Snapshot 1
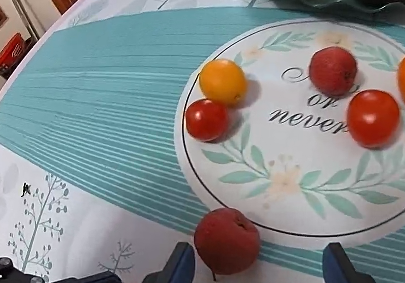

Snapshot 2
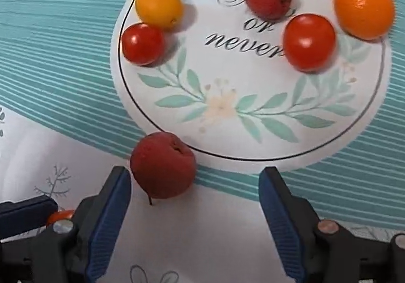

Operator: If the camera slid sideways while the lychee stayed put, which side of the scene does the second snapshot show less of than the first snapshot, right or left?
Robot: left
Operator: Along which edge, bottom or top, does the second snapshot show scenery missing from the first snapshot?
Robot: bottom
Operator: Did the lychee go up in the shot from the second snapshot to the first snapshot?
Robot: no
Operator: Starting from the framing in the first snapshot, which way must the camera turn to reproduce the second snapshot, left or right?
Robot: right
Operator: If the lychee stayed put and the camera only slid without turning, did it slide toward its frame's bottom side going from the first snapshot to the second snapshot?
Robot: yes
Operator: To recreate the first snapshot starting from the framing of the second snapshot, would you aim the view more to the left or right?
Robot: left
